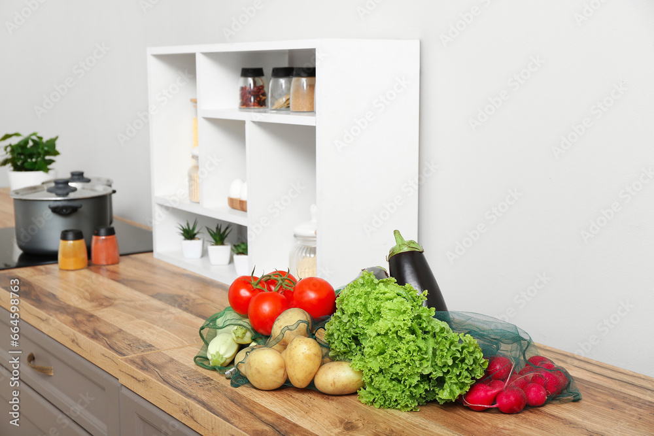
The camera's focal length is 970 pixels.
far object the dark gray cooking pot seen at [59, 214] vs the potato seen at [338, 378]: The dark gray cooking pot.
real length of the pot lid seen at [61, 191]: 0.23 m.
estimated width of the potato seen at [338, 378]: 0.05 m.
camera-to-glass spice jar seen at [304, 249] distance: 1.90 m.
